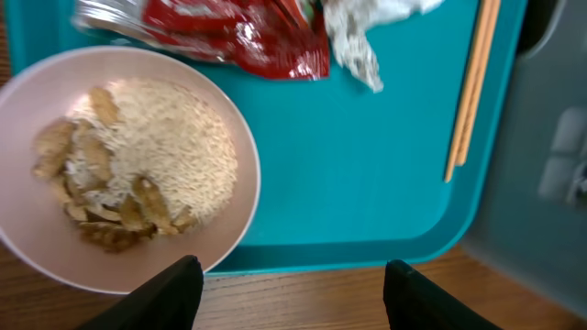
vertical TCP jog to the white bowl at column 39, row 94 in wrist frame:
up 4.2 cm
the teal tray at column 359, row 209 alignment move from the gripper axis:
right 5.1 cm, down 5.8 cm
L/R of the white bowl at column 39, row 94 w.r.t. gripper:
left
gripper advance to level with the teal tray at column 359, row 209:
12.0 cm
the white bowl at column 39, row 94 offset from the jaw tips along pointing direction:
6.4 cm
